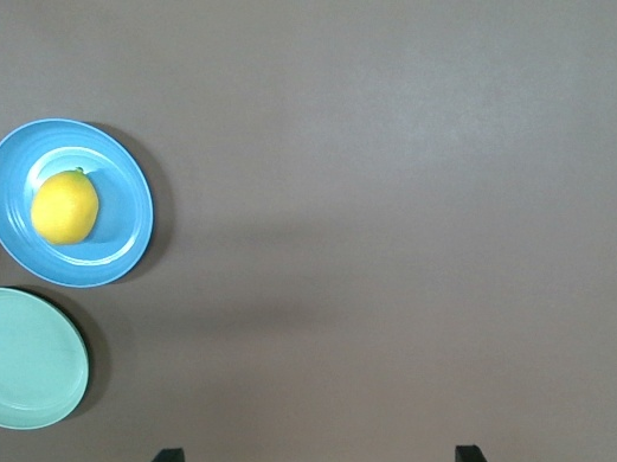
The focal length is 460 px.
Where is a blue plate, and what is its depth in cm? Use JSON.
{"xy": [123, 236], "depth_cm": 56.0}
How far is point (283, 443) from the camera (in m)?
0.633
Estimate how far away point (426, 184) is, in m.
0.553
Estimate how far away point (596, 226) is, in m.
0.561
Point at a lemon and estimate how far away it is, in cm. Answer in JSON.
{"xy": [64, 206], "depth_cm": 49.5}
